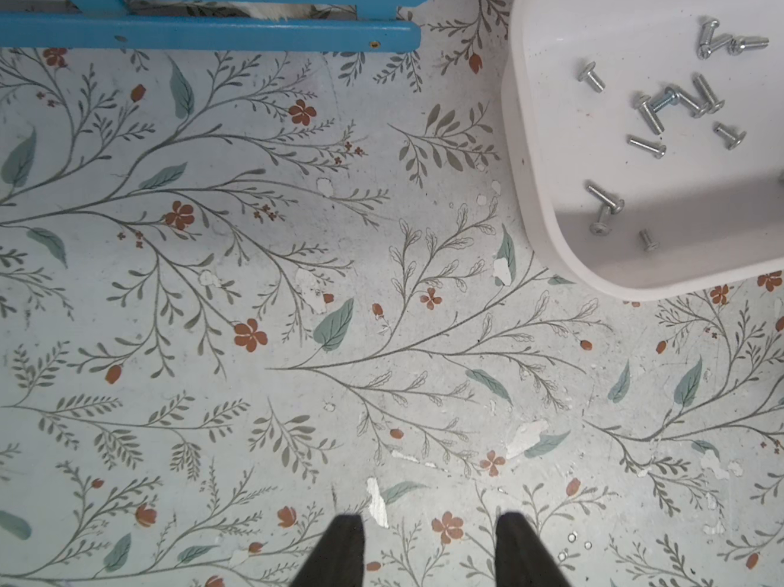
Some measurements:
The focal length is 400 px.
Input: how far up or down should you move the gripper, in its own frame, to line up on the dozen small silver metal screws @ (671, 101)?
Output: up by 8.5cm
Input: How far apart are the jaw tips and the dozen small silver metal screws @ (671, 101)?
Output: 26.7cm
